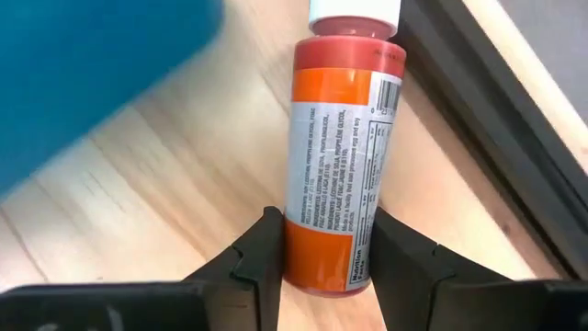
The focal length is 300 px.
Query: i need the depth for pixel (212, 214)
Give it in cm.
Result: Roughly 12.4 cm.
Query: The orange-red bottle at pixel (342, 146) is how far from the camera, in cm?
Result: Roughly 8.3 cm.
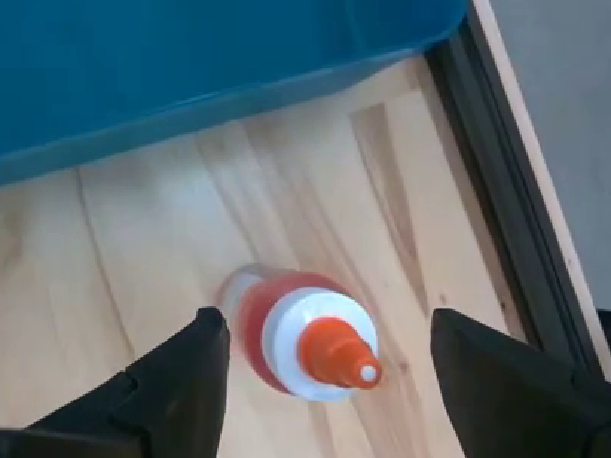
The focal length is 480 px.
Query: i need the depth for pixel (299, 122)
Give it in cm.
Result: Roughly 21.8 cm.
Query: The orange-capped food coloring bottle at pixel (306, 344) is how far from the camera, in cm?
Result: Roughly 11.2 cm.
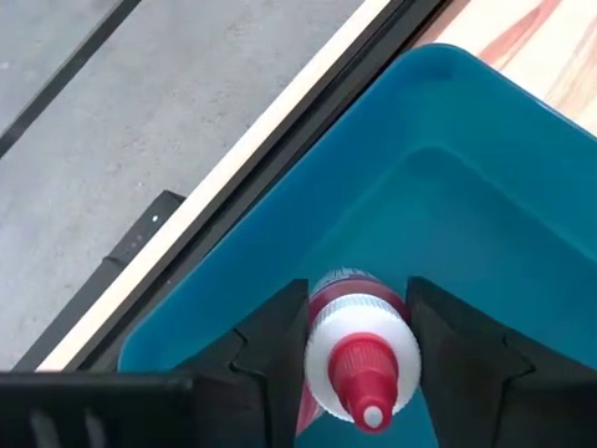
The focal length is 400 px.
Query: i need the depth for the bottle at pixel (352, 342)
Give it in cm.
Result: Roughly 8.5 cm.
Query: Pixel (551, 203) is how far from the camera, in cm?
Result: Roughly 16.6 cm.
